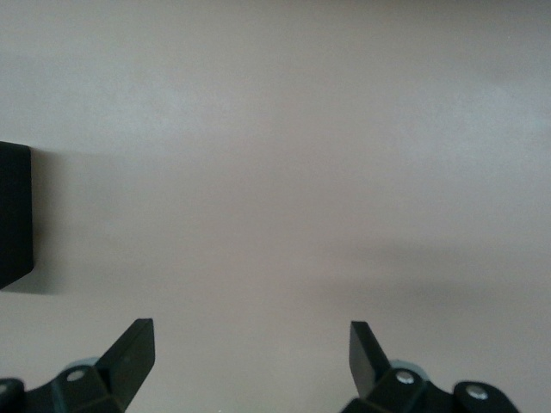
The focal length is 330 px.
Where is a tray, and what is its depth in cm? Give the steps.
Location: (15, 215)
Endpoints: (17, 144), (17, 280)
Size in pixels = 280 - 144 = 136 px
Actual size ≈ 21.8 cm
Distance = focal length * actual size / size in pixels = 330 * 21.8 / 136 = 52.9 cm
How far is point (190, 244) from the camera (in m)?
0.574
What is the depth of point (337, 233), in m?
0.570
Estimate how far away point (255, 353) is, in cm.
59.9
